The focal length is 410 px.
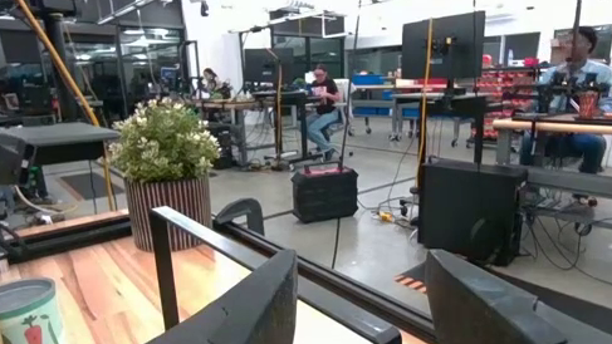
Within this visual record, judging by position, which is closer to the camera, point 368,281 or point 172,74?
point 368,281

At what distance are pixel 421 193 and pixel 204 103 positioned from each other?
3.069 m

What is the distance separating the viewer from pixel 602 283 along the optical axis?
209.7cm

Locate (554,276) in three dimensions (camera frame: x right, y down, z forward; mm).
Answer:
(1421, 598, 2203)

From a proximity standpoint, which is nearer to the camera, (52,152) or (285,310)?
(285,310)

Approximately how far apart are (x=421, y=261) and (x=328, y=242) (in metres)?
0.676

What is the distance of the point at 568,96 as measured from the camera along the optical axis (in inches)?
95.05

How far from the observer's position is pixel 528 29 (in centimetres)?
455.5

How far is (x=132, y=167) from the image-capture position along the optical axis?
617 mm

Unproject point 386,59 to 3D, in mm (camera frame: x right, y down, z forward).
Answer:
(987, -1364, 4996)

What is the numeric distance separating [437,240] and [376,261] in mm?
441

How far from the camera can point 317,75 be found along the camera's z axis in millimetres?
4540

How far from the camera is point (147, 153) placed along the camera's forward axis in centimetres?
60.6

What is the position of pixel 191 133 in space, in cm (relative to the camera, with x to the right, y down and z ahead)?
(-17.7, -5.8, 64.9)

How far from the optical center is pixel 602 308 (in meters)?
1.871

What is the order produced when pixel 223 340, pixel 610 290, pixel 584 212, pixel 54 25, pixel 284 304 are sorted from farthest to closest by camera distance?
pixel 584 212
pixel 610 290
pixel 54 25
pixel 284 304
pixel 223 340

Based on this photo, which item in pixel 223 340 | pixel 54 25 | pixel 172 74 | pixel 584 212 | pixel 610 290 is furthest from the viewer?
pixel 172 74

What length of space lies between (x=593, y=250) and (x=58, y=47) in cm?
302.4

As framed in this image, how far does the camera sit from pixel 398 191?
3.951 m

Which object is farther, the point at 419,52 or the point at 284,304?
the point at 419,52

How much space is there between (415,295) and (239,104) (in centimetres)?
325.6

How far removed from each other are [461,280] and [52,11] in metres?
1.478

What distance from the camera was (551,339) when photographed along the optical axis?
0.057m
